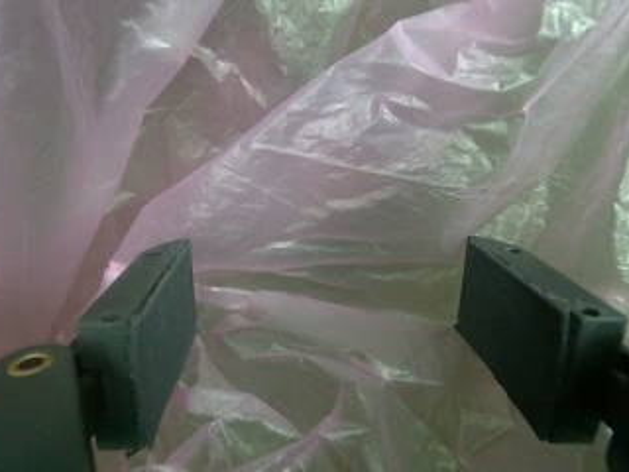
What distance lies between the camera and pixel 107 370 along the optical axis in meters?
0.064

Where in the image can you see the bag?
[321, 185]

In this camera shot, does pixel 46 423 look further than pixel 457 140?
No

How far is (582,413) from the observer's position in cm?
7.0

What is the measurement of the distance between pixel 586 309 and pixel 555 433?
2.1 centimetres

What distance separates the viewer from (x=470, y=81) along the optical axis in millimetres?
100

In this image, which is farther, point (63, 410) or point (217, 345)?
point (217, 345)

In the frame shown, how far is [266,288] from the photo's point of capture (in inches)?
4.48

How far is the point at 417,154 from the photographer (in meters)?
0.100

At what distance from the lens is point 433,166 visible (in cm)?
10.1

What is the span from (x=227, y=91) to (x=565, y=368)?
0.104 meters

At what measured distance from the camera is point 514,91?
0.102m

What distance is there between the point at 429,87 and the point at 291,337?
0.232 ft

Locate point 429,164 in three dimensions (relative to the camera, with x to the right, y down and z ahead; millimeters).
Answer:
(27, -17, 101)

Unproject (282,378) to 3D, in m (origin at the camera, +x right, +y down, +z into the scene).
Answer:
(-0.009, 0.038, 0.114)

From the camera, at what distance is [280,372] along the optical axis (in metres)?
0.114

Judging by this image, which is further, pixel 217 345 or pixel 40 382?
pixel 217 345
